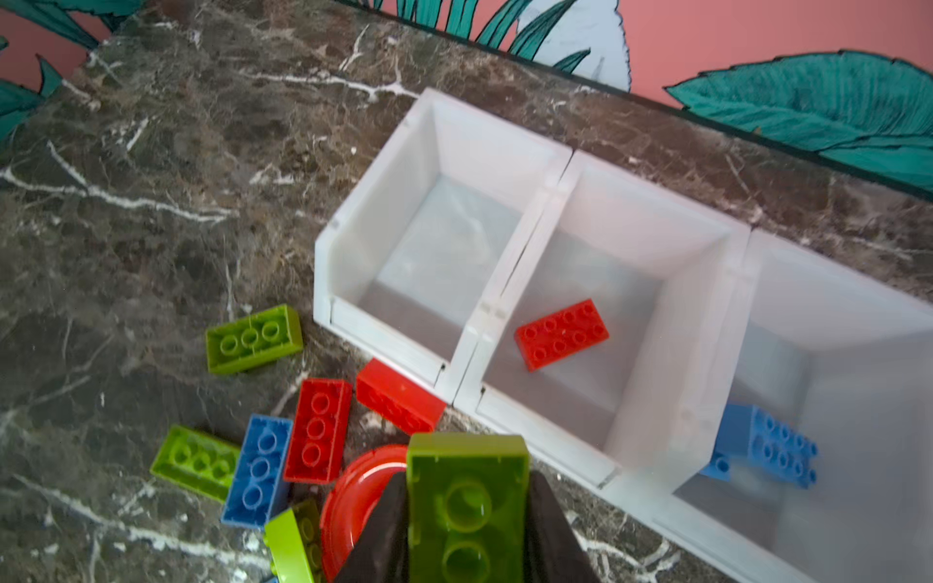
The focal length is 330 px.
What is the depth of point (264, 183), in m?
0.320
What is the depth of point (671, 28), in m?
0.311
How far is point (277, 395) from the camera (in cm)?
26.0
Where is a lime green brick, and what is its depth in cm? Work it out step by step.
Pixel: (196, 460)
Opposite edges: (161, 447), (232, 476)
Apparent size = √((232 - 161)² + (476 - 447)²) = 77 px
Actual size ≈ 5.8 cm
Depth = focal length · actual size / apparent size = 330 · 5.8 / 77 = 24.9 cm
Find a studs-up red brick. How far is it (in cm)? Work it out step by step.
Pixel: (555, 336)
Opposite edges: (520, 351), (600, 317)
Apparent size = √((600 - 520)² + (351 - 317)²) = 87 px
Actual size ≈ 6.6 cm
Depth = focal length · actual size / apparent size = 330 · 6.6 / 87 = 25.0 cm
